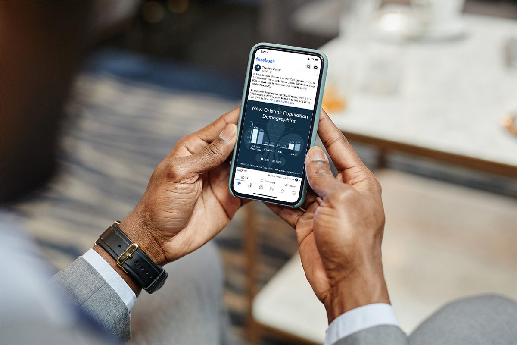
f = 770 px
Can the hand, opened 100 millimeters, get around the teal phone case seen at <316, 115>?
Yes.
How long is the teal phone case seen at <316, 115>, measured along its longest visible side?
Approximately 141 millimeters.
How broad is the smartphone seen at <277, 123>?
Approximately 70 millimeters.
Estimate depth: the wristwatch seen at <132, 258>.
Approximately 682 millimeters.
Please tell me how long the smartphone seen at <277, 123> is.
Approximately 142 millimeters.
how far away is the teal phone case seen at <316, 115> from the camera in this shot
Approximately 686 millimeters.
